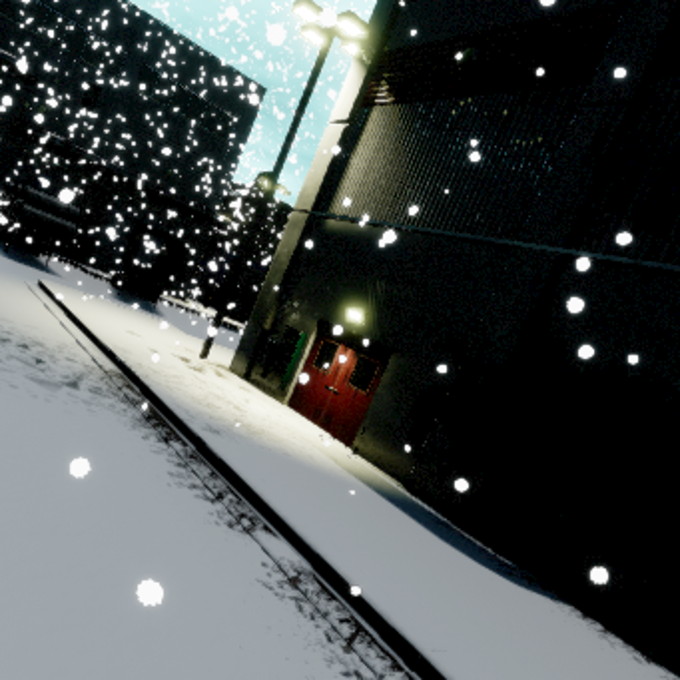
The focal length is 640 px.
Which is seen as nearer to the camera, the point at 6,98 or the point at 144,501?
the point at 144,501

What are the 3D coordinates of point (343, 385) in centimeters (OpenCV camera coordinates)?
(4, 111, 1487)

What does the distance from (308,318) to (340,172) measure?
404 centimetres

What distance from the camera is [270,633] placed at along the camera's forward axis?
510 cm

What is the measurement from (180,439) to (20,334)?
5340mm

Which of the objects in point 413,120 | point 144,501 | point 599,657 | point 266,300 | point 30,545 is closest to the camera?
point 30,545

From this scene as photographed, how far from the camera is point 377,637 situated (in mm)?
5784

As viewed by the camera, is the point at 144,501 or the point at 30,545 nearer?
the point at 30,545

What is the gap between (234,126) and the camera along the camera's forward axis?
4311cm

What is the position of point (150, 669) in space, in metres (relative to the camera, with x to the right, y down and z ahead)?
(-1.26, 2.19, 3.94)

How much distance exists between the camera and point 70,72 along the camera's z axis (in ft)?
120

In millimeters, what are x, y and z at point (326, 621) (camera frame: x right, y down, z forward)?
(-138, 2651, 5796)

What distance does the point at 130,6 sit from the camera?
124 feet

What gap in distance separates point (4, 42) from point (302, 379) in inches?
1368

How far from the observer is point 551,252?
11.5 m

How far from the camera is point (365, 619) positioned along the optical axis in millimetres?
5988

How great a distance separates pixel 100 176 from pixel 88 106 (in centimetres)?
388

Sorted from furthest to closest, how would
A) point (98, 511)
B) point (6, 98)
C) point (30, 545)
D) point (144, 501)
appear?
point (6, 98) > point (144, 501) > point (98, 511) > point (30, 545)

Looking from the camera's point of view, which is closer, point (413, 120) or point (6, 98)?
point (6, 98)

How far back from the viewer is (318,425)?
49.6ft

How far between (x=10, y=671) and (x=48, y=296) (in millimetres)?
17608

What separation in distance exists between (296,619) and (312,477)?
14.3ft

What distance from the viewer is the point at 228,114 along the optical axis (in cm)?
4067
